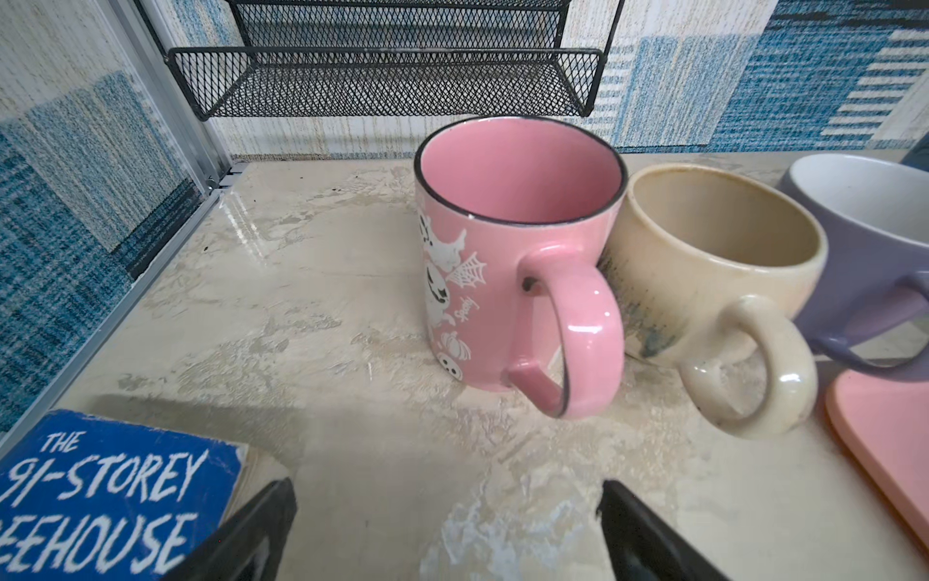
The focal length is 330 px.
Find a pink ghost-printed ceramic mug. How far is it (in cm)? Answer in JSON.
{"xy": [520, 182], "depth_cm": 17.7}
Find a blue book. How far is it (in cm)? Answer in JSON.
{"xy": [117, 493], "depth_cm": 13.4}
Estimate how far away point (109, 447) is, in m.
0.15
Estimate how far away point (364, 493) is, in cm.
16.0
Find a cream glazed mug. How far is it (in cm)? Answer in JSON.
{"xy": [714, 259], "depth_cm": 13.6}
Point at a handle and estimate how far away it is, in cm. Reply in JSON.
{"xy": [753, 315], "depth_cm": 13.1}
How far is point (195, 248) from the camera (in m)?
0.28
